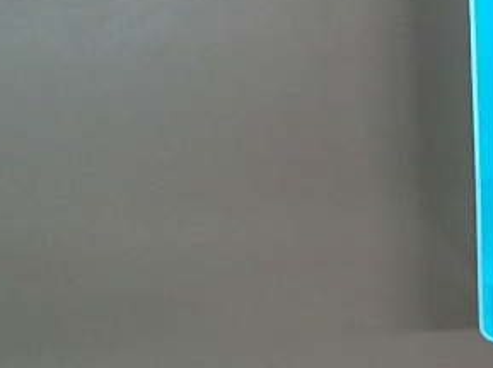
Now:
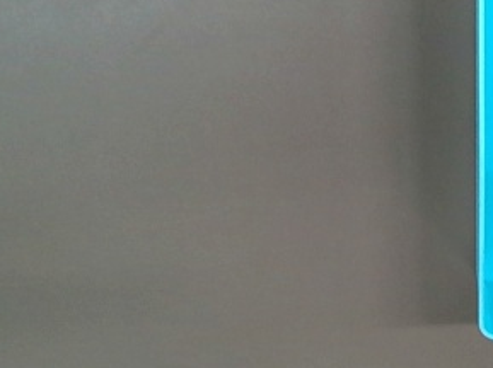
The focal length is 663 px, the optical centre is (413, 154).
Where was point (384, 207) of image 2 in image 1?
[386, 214]
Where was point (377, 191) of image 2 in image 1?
[379, 199]
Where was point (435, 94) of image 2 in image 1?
[433, 103]
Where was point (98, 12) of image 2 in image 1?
[106, 32]
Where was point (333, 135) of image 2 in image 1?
[335, 145]
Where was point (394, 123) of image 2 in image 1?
[394, 132]
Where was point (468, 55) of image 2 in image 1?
[464, 64]
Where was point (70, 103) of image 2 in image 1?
[81, 120]
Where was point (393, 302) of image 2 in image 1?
[397, 308]
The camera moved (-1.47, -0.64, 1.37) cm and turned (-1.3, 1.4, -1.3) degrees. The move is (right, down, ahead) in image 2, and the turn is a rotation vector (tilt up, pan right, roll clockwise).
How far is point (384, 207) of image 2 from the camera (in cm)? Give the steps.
Match in image 1: (386, 214)
Lens distortion: small
Without the rotation = (386, 214) rotated by (1.3, -1.4, 1.3) degrees = (369, 198)
Disparity in x = 369 - 384 = -15 px
Pixels from centre = 369 - 413 = -44 px
Depth = (focal length × move right - pixels from centre × move ahead) / disparity = (663 × (-1.47) - (-44) × 1.37) / (-15) = (-974.61 - (-60.28)) / (-15) = -914.33 / (-15) = 61.0 cm
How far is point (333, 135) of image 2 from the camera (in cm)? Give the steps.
Match in image 1: (335, 145)
Lens distortion: small
Without the rotation = (335, 145) rotated by (1.3, -1.4, 1.3) degrees = (319, 128)
Disparity in x = 319 - 333 = -14 px
Pixels from centre = 319 - 413 = -94 px
Depth = (focal length × move right - pixels from centre × move ahead) / disparity = (663 × (-1.47) - (-94) × 1.37) / (-14) = (-974.61 - (-128.78)) / (-14) = -845.83 / (-14) = 60.4 cm
